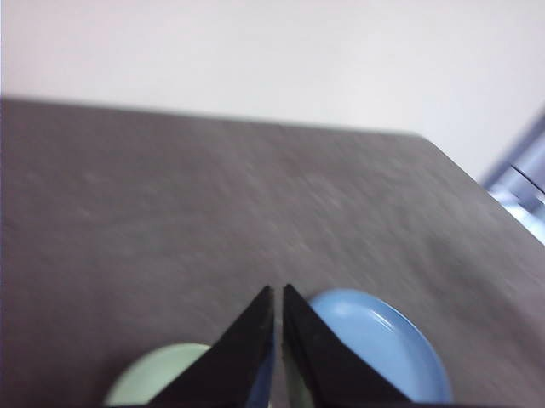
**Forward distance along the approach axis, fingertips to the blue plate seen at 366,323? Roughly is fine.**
That'd be 32 cm.

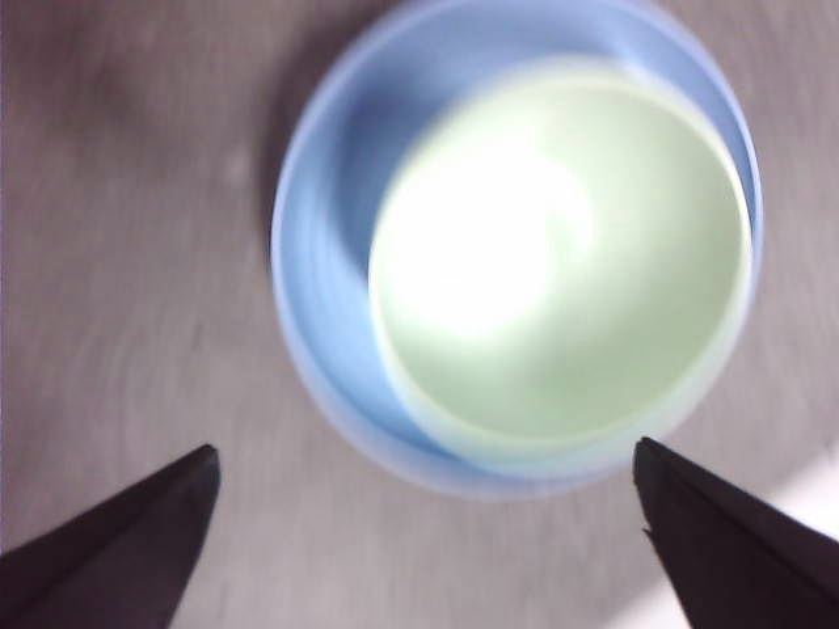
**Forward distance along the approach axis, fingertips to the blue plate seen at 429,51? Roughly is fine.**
That'd be 13 cm.

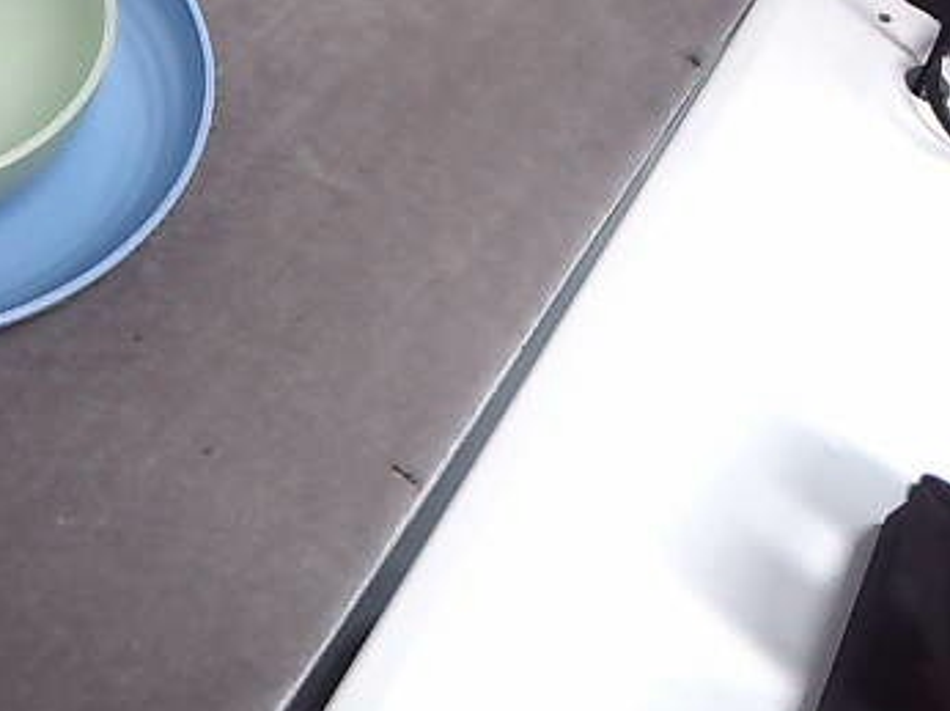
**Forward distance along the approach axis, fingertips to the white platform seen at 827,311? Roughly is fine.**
That'd be 31 cm.

